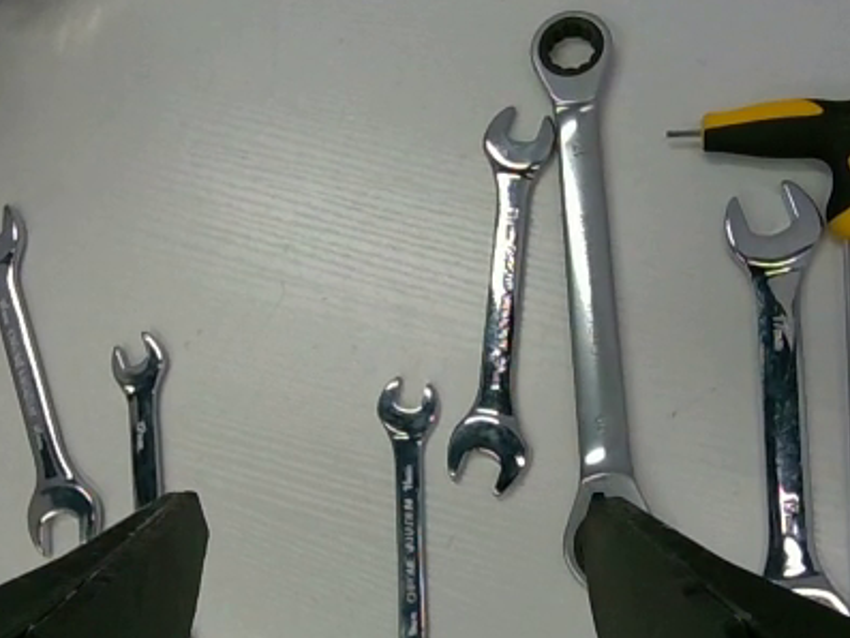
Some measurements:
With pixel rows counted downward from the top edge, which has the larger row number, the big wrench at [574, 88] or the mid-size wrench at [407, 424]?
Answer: the mid-size wrench
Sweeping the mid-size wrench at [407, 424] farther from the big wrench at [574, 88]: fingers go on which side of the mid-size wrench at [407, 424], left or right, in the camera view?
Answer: right
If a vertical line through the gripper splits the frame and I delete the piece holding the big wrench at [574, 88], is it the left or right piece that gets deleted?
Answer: right
